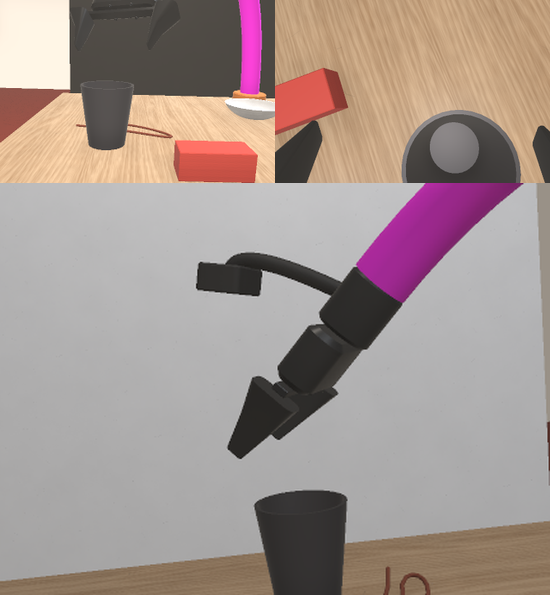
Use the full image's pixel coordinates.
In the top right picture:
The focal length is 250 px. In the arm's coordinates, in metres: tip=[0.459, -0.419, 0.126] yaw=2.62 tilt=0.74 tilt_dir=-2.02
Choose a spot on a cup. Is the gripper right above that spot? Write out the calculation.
Cup: pixel (460, 155)
Spot straight below the gripper: (432, 122)
Offset right in the picture ≈ 0.027 m
Offset up in the picture ≈ -0.039 m
Picture right, in the arm's axes = (cos(yaw), sin(yaw)) = (cos(2.62), sin(2.62)) = (-0.867, 0.498)
Picture up, in the arm's axes = (-sin(yaw), cos(yaw)) = (-0.498, -0.867)
Move = offset right × picture right + offset up × picture up = 0.027 × (-0.867, 0.498) + (-0.039) × (-0.498, -0.867) = (-0.004, 0.047) m
Target = tip + move = (0.459, -0.419) + (-0.004, 0.047) = (0.455, -0.372) m
Length of the move = √((-0.004)² + 0.047²) = 0.047 m
Lined up (within 0.02 m)? 0.047 ≥ 0.02, so no
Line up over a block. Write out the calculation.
Block: pixel (293, 103)
Spot straight below the gripper: (432, 122)
Offset right in the picture ≈ -0.140 m
Offset up in the picture ≈ 0.009 m
Picture right, in the arm's axes = (cos(yaw), sin(yaw)) = (cos(2.62), sin(2.62)) = (-0.867, 0.498)
Picture up, in the arm's axes = (-sin(yaw), cos(yaw)) = (-0.498, -0.867)
Move = offset right × picture right + offset up × picture up = -0.140 × (-0.867, 0.498) + 0.009 × (-0.498, -0.867) = (0.117, -0.078) m
Target = tip + move = (0.459, -0.419) + (0.117, -0.078) = (0.576, -0.497) m
Length of the move = √(0.117² + (-0.078)²) = 0.141 m
Already lined up (within 0.02 m)? 0.141 ≥ 0.02, so no
